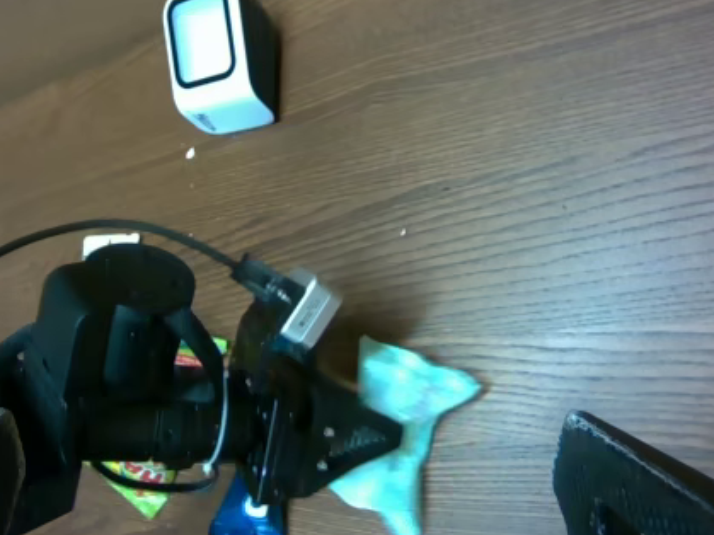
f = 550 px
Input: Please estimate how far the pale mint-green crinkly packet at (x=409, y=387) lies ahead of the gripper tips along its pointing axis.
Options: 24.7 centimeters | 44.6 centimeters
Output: 24.7 centimeters
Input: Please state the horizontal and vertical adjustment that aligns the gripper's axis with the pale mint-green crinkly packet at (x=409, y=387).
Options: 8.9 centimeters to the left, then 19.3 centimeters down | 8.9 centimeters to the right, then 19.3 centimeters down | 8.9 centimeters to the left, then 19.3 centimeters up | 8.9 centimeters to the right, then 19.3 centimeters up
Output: 8.9 centimeters to the right, then 19.3 centimeters down
